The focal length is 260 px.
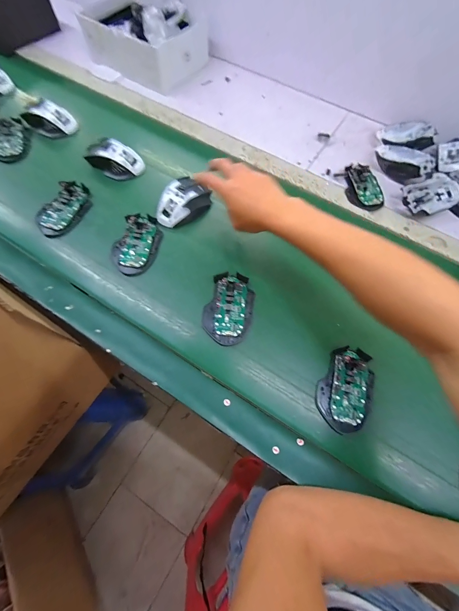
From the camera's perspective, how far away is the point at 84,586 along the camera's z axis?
732mm

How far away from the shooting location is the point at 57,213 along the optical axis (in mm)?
461

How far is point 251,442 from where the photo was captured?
0.342 meters

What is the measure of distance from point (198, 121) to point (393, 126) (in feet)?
1.403

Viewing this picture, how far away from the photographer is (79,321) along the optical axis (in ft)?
1.295

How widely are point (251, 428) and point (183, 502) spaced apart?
2.699ft

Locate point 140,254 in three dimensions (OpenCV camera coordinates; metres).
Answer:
(-0.150, -0.086, 0.435)

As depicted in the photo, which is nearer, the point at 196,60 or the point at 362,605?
the point at 362,605

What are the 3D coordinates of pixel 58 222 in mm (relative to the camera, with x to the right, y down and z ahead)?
(-302, -146, 456)

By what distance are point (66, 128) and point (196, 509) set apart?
119.7 cm

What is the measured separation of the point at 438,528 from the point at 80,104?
3.178ft

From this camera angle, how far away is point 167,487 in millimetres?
937

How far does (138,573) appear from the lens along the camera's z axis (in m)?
0.825

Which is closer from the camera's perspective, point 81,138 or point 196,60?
point 81,138

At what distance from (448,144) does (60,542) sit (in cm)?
134.2

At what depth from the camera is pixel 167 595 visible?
81.7 cm

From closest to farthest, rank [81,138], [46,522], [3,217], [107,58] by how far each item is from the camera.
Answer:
1. [3,217]
2. [81,138]
3. [107,58]
4. [46,522]

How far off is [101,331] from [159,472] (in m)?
0.798

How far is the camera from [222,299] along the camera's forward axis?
16.03 inches

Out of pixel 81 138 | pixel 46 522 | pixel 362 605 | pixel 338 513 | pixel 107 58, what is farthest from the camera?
pixel 46 522

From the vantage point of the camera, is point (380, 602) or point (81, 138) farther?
point (81, 138)

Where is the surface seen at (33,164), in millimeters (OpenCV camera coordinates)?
(-391, -282, 516)

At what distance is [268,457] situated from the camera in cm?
33.6
